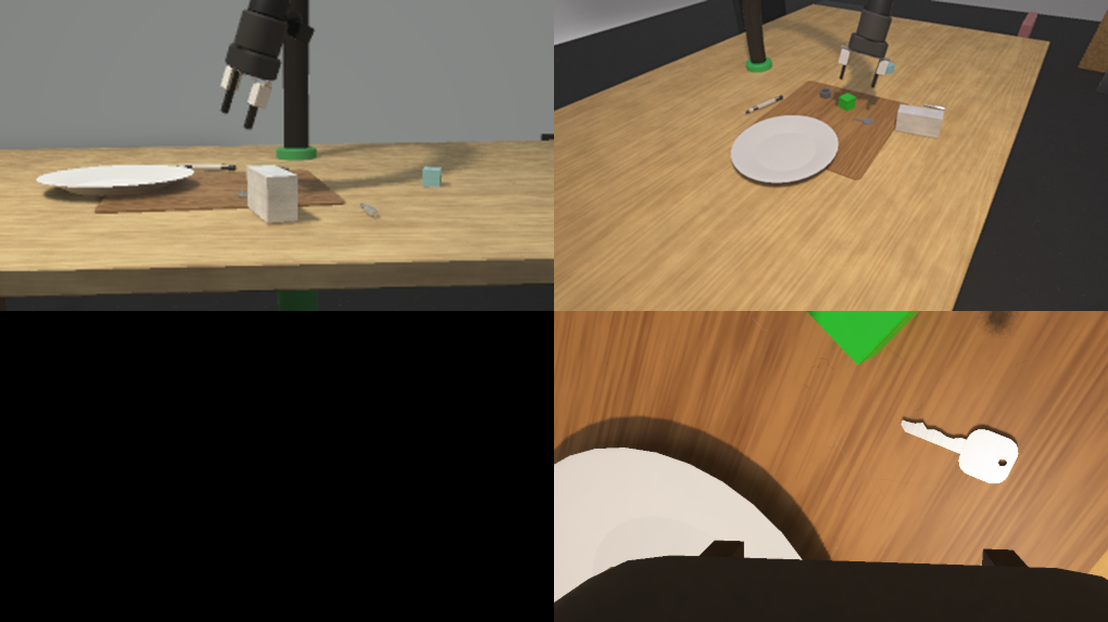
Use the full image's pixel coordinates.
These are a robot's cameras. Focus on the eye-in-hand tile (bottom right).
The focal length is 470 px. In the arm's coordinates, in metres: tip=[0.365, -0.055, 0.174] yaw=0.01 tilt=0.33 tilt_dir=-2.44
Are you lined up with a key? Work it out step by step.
Key: pixel (973, 449)
Spot straight below the gripper: (921, 446)
Gap right in the picture ≈ 0.025 m
Gap up in the picture ≈ 0.002 m
Picture right, in the arm's axes = (cos(yaw), sin(yaw)) = (cos(0.01), sin(0.01)) = (1.000, 0.010)
Picture up, in the arm's axes = (-sin(yaw), cos(yaw)) = (-0.010, 1.000)
Move = gap right * picture right + gap up * picture up = 0.025 * (1.000, 0.010) + 0.002 * (-0.010, 1.000) = (0.025, 0.002) m
Target = tip + move = (0.365, -0.055) + (0.025, 0.002) = (0.390, -0.053) m
Length of the move = sqrt(0.025^2 + 0.002^2) = 0.025 m
Lined up (within 0.02 m)? 0.025 >= 0.02, so no
